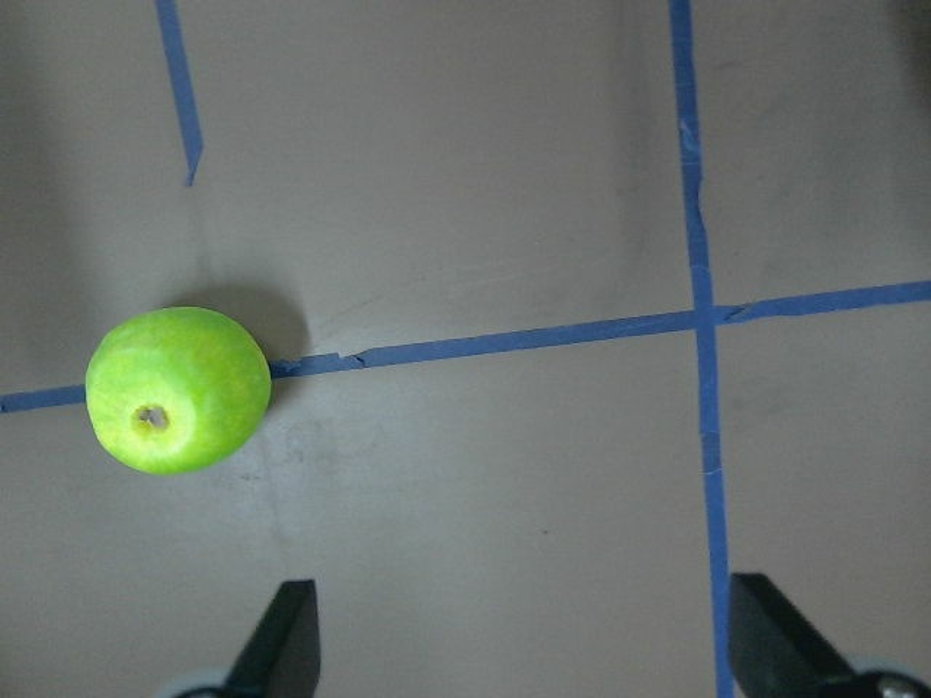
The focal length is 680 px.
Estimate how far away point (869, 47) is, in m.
0.311
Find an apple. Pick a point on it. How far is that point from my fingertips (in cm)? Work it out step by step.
Where the fingertips would meet: pixel (518, 594), depth ≈ 16.0 cm
Apple: pixel (179, 378), depth ≈ 29.4 cm
Ahead = object depth − fingertip depth = 29.4 − 16.0 = 13.4 cm
Right of the fingertips ≈ -13.8 cm
Down from the fingertips ≈ -4.6 cm
Straight-line distance = √(ahead² + right² + down²) = √(13.4² + (-13.8)² + (-4.6)²) = 19.8 cm
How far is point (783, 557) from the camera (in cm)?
37.0
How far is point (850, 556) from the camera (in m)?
0.369
